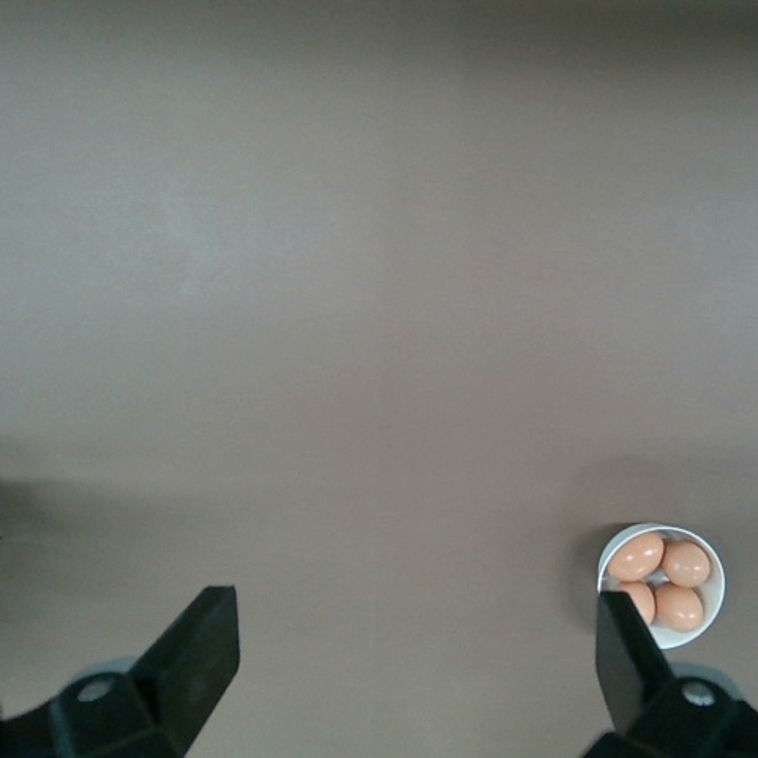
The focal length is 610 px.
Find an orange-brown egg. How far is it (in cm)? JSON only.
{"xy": [686, 561], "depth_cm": 57.1}
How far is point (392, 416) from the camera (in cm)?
58.8
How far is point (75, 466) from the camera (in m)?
0.59
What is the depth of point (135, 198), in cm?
56.2
